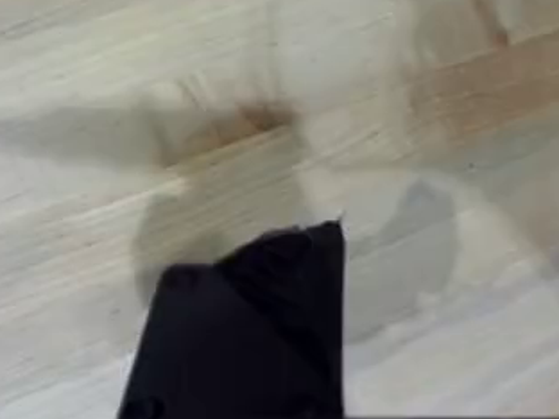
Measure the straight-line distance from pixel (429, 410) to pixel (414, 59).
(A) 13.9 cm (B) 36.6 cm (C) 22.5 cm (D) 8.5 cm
(C) 22.5 cm
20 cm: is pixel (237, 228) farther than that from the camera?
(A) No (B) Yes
(B) Yes
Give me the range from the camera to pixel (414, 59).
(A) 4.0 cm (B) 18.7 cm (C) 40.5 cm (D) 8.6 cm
(C) 40.5 cm
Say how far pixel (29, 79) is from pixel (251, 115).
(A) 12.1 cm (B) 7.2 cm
(A) 12.1 cm
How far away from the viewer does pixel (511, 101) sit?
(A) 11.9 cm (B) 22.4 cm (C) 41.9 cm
(C) 41.9 cm
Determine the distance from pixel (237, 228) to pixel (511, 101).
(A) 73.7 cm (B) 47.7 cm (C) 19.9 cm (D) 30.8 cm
(C) 19.9 cm
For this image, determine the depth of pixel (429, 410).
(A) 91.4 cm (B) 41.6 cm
(B) 41.6 cm
